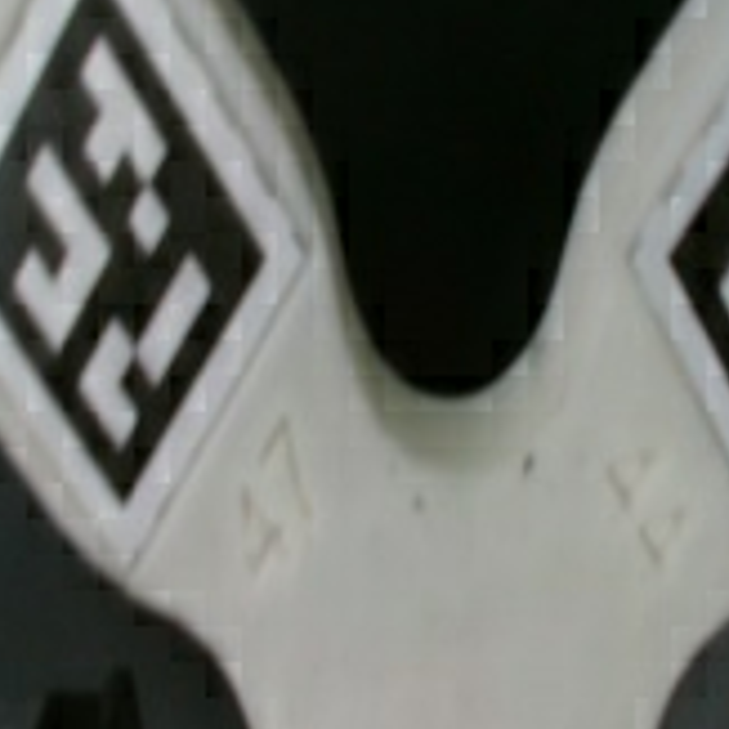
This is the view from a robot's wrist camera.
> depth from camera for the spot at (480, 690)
2.7 inches
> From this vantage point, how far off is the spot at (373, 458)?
2.6 inches
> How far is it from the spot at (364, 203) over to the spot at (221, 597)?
1.7 inches
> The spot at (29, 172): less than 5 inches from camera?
Yep
